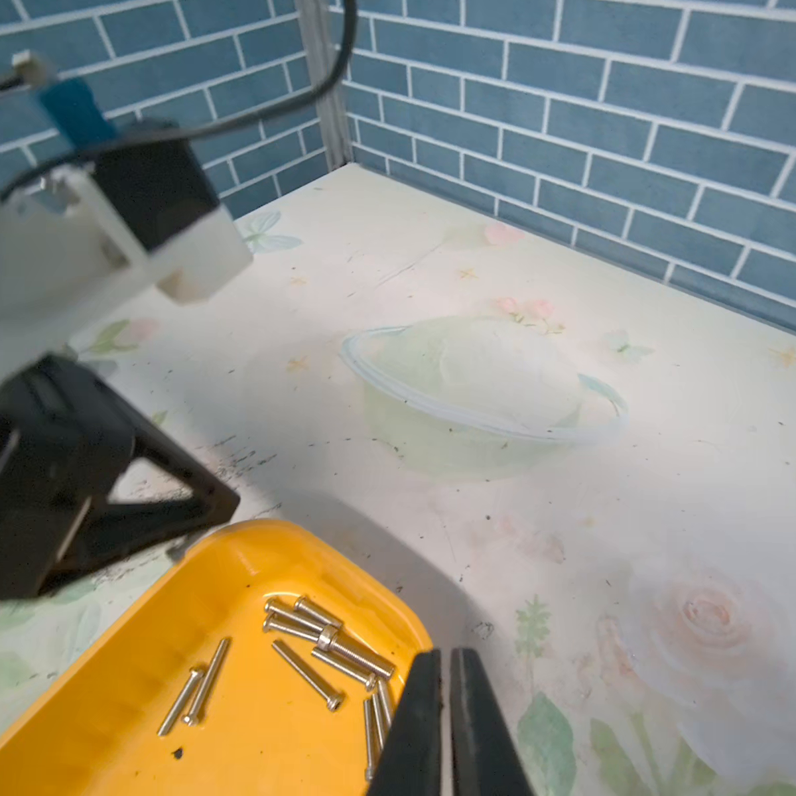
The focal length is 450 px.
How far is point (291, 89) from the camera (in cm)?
67.8
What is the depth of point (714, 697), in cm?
26.0
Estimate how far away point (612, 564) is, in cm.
31.1
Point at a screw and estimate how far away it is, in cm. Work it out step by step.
Location: (292, 659)
Edges: (280, 639), (339, 705)
Span in pixels = sqrt((339 - 280)**2 + (705 - 639)**2) = 89 px
True span ~ 5.3 cm
Depth = focal length * true span / span in pixels = 450 * 5.3 / 89 = 26.8 cm
